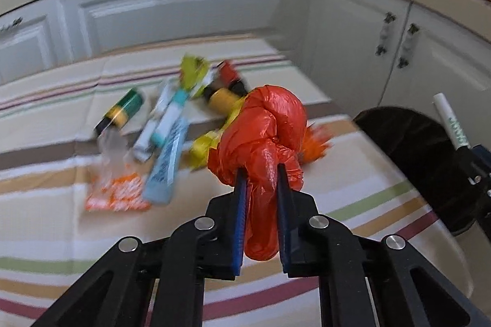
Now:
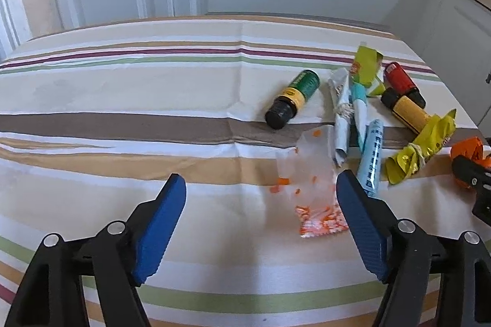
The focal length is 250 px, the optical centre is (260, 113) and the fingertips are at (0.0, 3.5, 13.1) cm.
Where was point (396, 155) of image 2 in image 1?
[193, 145]
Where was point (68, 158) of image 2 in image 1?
out of view
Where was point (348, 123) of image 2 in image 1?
[154, 126]
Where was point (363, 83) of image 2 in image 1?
[187, 88]
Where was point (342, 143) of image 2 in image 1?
[141, 143]
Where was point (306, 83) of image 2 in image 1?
[127, 101]
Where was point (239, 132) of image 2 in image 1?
[80, 149]
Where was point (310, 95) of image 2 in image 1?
[134, 109]
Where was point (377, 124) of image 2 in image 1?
[178, 122]
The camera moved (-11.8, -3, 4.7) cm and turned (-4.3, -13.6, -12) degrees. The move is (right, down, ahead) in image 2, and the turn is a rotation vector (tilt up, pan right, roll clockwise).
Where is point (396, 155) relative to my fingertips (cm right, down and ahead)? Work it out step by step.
In image 1: (193, 145)
Lens distortion: too large to triangulate
Estimated depth ~ 17.6 cm
Right of the camera ~ 10.8 cm
Down from the camera ~ 3.3 cm
From the fingertips = (right, down, depth) - fingertips = (10.8, 3.3, 17.6) - (0.0, 3.5, 13.1) = (10.8, -0.2, 4.5) cm
Between the fingers? no
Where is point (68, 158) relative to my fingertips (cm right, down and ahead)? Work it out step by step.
In image 1: out of view, so can't triangulate
Estimated depth ~ 16.0 cm
Right of the camera ~ -16.0 cm
Down from the camera ~ 3.7 cm
From the fingertips = (right, down, depth) - fingertips = (-16.0, 3.7, 16.0) - (0.0, 3.5, 13.1) = (-16.0, 0.2, 2.9) cm
Between the fingers? no
